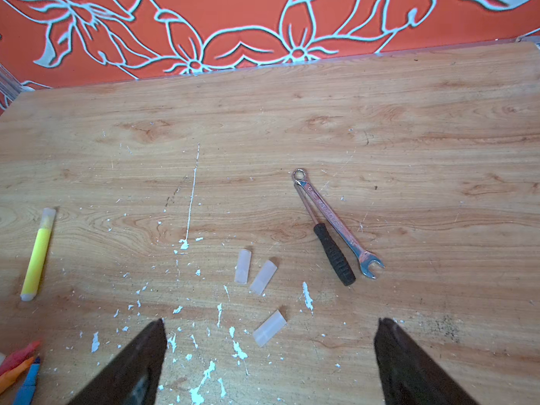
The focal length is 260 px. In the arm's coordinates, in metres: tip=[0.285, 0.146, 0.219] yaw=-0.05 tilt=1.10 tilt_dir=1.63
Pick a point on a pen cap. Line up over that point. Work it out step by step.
Pen cap: at (270, 334)
Spot straight below the gripper: (310, 364)
Error right in the picture ≈ -0.039 m
Error up in the picture ≈ 0.025 m
Picture right, in the arm's axes = (cos(yaw), sin(yaw)) = (cos(-0.05), sin(-0.05)) = (0.999, -0.050)
Picture up, in the arm's axes = (-sin(yaw), cos(yaw)) = (0.050, 0.999)
Move = error right × picture right + error up × picture up = -0.039 × (0.999, -0.050) + 0.025 × (0.050, 0.999) = (-0.038, 0.027) m
New position = tip + move = (0.285, 0.146) + (-0.038, 0.027) = (0.247, 0.173) m
Length of the move = √((-0.038)² + 0.027²) = 0.047 m
Lined up already (within 0.02 m)? 0.047 ≥ 0.02, so no
